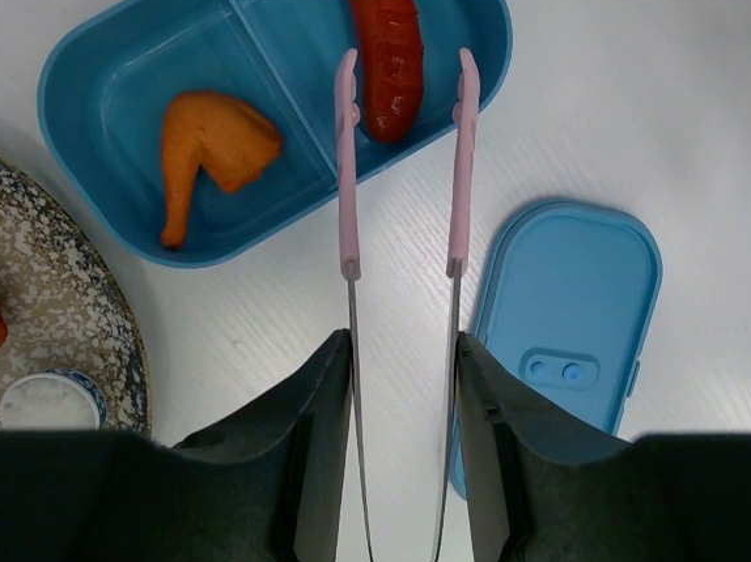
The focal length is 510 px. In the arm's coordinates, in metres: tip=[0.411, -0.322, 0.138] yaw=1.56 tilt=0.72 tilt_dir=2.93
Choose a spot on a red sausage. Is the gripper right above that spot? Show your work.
Red sausage: pixel (384, 9)
Where the gripper would land: (368, 277)
Offset right in the image ~ 0.004 m
Offset up in the image ~ 0.121 m
Image right, in the arm's axes = (cos(yaw), sin(yaw)) = (cos(1.56), sin(1.56)) = (0.011, 1.000)
Image up, in the arm's axes = (-sin(yaw), cos(yaw)) = (-1.000, 0.011)
Move = offset right * image right + offset up * image up = 0.004 * (0.011, 1.000) + 0.121 * (-1.000, 0.011) = (-0.121, 0.005) m
Goal = tip + move = (0.411, -0.322) + (-0.121, 0.005) = (0.290, -0.317) m
Length of the move = sqrt((-0.121)**2 + 0.005**2) = 0.121 m
Lined up (within 0.02 m)? 0.121 >= 0.02, so no
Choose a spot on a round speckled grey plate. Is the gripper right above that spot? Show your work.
Round speckled grey plate: pixel (67, 314)
Where the gripper would land: (368, 277)
Offset right in the image ~ -0.143 m
Offset up in the image ~ -0.015 m
Image right, in the arm's axes = (cos(yaw), sin(yaw)) = (cos(1.56), sin(1.56)) = (0.011, 1.000)
Image up, in the arm's axes = (-sin(yaw), cos(yaw)) = (-1.000, 0.011)
Move = offset right * image right + offset up * image up = -0.143 * (0.011, 1.000) + (-0.015) * (-1.000, 0.011) = (0.013, -0.143) m
Goal = tip + move = (0.411, -0.322) + (0.013, -0.143) = (0.424, -0.465) m
Length of the move = sqrt(0.013**2 + (-0.143)**2) = 0.144 m
Lined up (within 0.02 m)? 0.144 >= 0.02, so no
